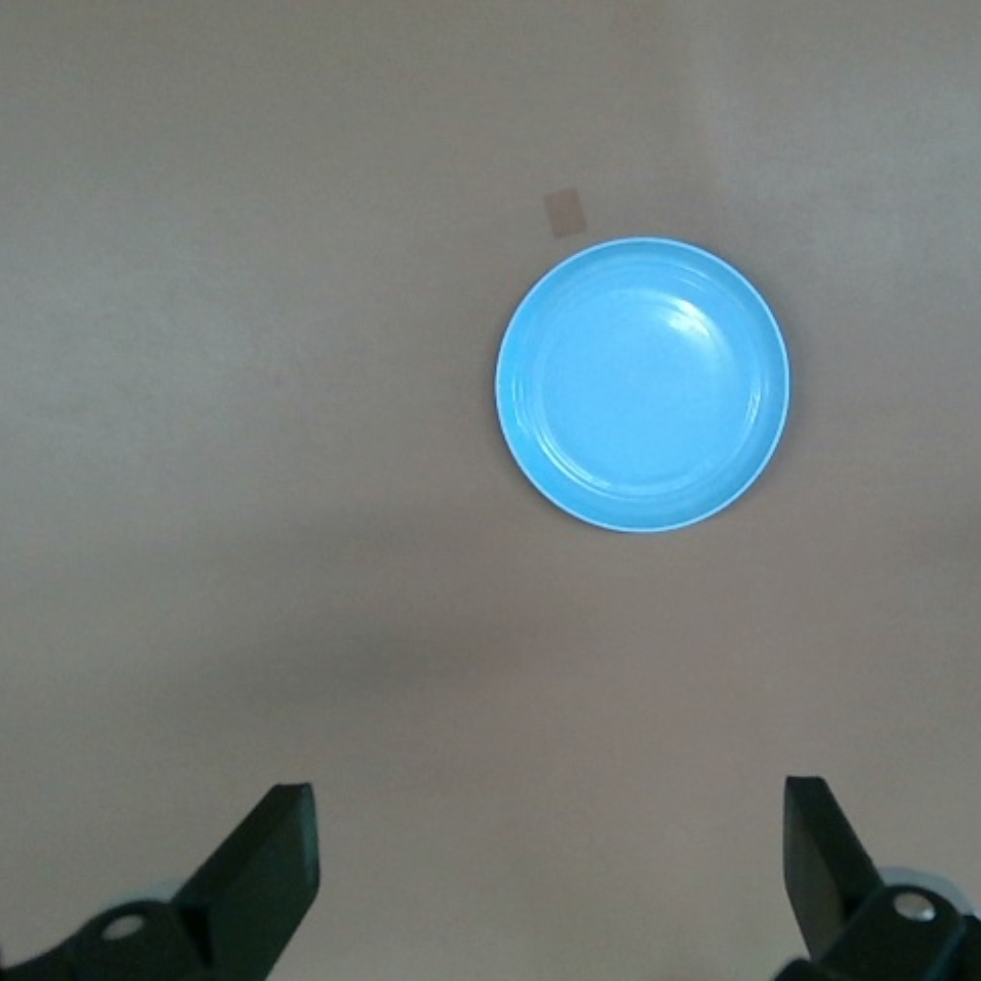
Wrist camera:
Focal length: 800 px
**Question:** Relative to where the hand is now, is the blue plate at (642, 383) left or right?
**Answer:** Right, no doubt.

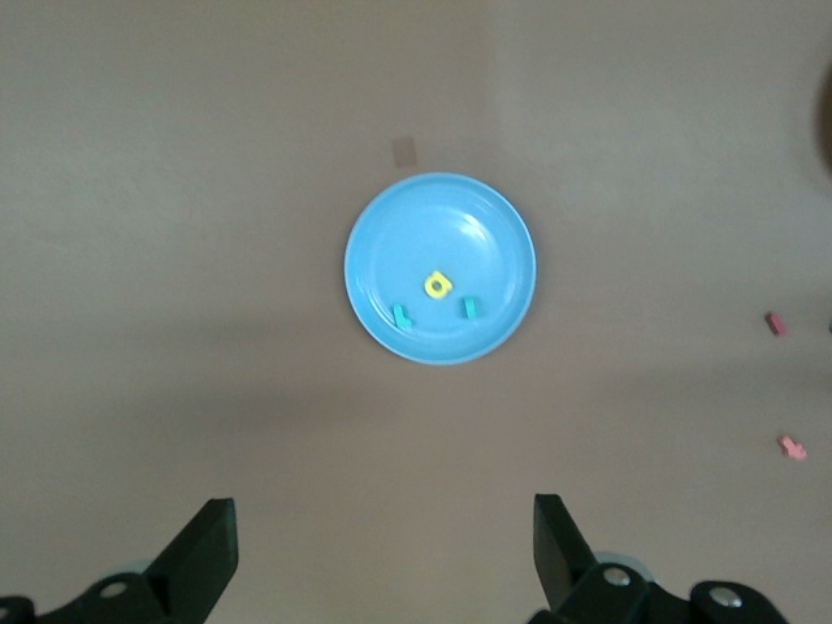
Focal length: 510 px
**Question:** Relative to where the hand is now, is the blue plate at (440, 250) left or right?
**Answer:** Right, no doubt.

